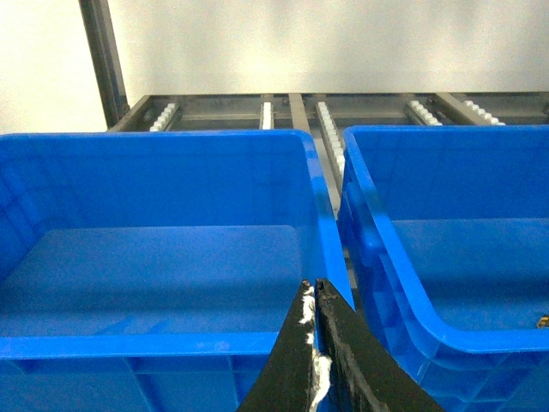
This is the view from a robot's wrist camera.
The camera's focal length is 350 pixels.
If I drew a straight line from point 244,121 to point 86,287, how long would it be in metres? Leave out the unit.
0.735
Point 42,190 is less than 0.21 metres from camera, true? Reply YES or NO.
NO
how far is it point 117,192 to point 42,190
[metres] Leave out the unit.
0.106
please estimate depth for point 244,121
[metres] Leave out the unit.
1.066
So how far away from us is point 86,287 in this picture in metres? Leave out the unit.
0.455
Tell me the distance between the camera and point 330,397. [metres] Leave out the unit.
0.075
Find the depth of point 55,305. [metres] Leave out the unit.
0.435
Distance from camera: which is greater, point 117,192 or point 389,269?
point 117,192
